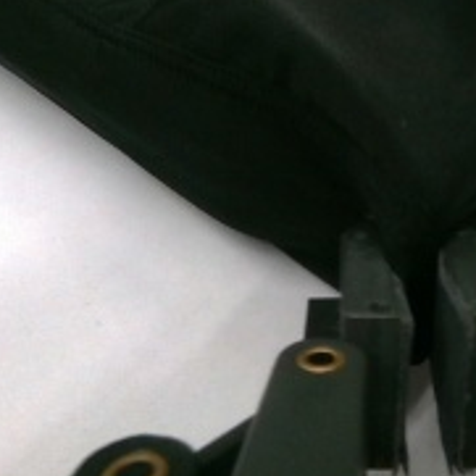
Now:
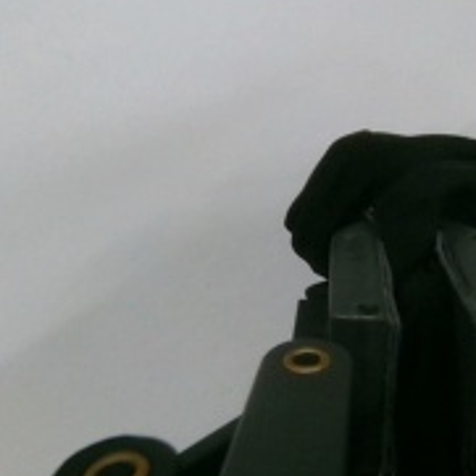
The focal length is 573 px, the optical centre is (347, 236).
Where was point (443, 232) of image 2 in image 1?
moved
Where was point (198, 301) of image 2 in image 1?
[67, 133]
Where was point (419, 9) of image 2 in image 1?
out of view
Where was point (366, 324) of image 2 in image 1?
on the gripper
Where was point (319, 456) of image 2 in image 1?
on the gripper
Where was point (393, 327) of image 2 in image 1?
on the gripper
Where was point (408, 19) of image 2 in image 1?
out of view
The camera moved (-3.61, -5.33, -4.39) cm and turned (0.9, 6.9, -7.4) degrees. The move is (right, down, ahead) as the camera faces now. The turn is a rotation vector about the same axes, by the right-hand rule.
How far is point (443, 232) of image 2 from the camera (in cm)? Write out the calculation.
In image 1: it moved, so can't triangulate
Depth ≈ 11.3 cm
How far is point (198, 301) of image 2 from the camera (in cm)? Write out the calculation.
In image 1: (67, 133)
Lens distortion: small
Corrected for the turn = (67, 133) rotated by (-0.9, -6.9, 7.4) degrees = (-6, 93)
Shift in y = 93 - 301 = -208 px
Pixels from centre = 93 - 236 = -143 px
Depth = (focal length * move down - pixels from centre * move ahead) / shift = (573 * (-5.33) - (-143) * (-4.39)) / (-208) = (-3054.09 - 627.77) / (-208) = -3681.86 / (-208) = 17.7 cm
